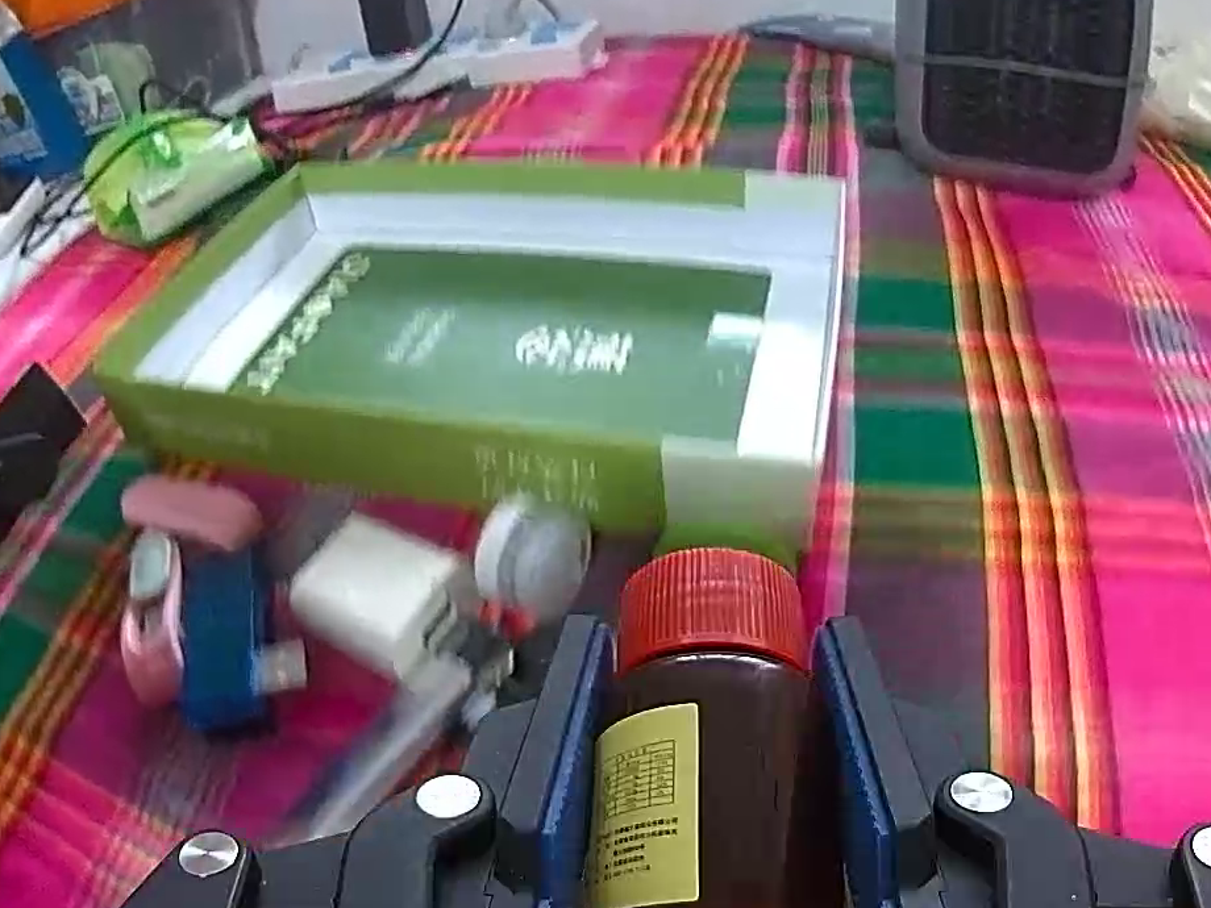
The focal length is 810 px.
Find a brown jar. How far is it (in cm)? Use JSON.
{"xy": [712, 863], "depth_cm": 7.8}
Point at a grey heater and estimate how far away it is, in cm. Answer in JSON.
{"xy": [1020, 49], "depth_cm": 30.0}
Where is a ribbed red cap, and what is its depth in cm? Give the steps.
Position in the image: (712, 596)
Edge pixels: (618, 611), (802, 608)
Size in the image = √((802 - 618)² + (611 - 608)²) = 184 px
Actual size ≈ 2.5 cm
Depth = focal length · actual size / size in the image = 810 · 2.5 / 184 = 11.0 cm
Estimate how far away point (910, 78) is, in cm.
32.7
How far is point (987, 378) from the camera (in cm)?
25.1
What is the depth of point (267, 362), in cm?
26.6
